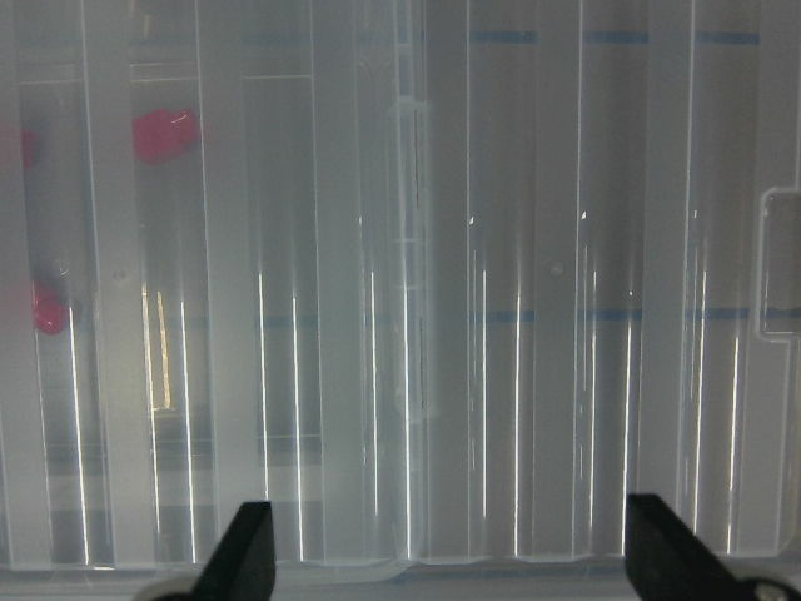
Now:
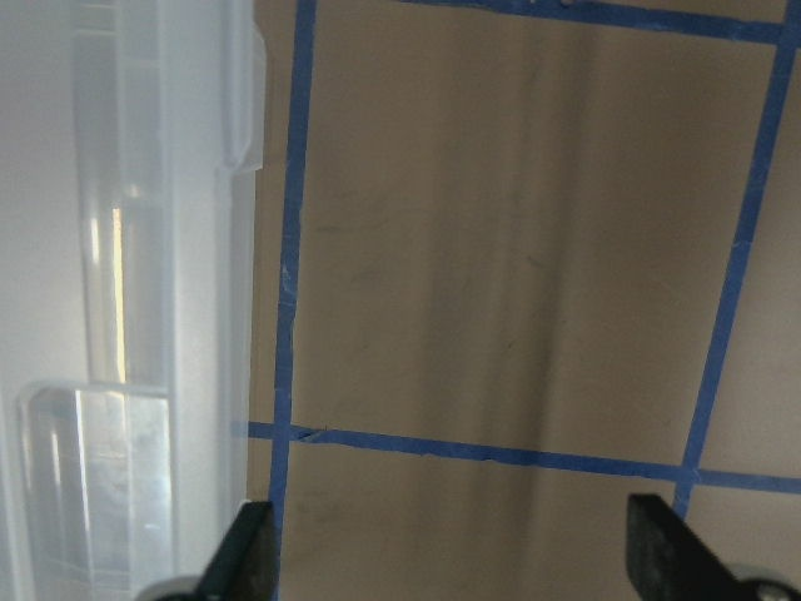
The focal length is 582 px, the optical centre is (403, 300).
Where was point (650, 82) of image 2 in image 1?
[596, 72]
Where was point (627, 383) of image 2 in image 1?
[614, 257]
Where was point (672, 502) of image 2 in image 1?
[658, 336]
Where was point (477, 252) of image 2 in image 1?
[510, 184]
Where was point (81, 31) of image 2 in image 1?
[261, 77]
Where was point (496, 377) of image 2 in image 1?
[532, 264]
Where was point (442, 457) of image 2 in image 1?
[504, 324]
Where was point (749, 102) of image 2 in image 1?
[654, 77]
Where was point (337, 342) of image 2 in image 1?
[429, 253]
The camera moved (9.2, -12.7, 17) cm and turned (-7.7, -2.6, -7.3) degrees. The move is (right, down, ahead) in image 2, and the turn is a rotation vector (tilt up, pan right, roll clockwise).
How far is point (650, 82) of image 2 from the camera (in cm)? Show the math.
In image 1: (596, 72)
Lens distortion: small
Corrected for the turn = (596, 72) rotated by (7.7, 2.6, 7.3) degrees = (674, 2)
Shift in y = 2 − 82 = -80 px
Pixels from centre = 2 − 300 = -298 px
Depth = (focal length × move down − pixels from centre × move ahead) ÷ shift = (582 × (-12.7) − (-298) × 17) ÷ (-80) = (-7391.4 − (-5066)) ÷ (-80) = -2325.4 ÷ (-80) = 29.1 cm
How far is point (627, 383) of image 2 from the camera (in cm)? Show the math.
In image 1: (614, 257)
Lens distortion: small
Corrected for the turn = (614, 257) rotated by (7.7, 2.6, 7.3) degrees = (657, 206)
Shift in y = 206 − 383 = -177 px
Pixels from centre = 206 − 300 = -94 px
Depth = (focal length × move down − pixels from centre × move ahead) ÷ shift = (582 × (-12.7) − (-94) × 17) ÷ (-177) = (-7391.4 − (-1598)) ÷ (-177) = -5793.4 ÷ (-177) = 32.7 cm
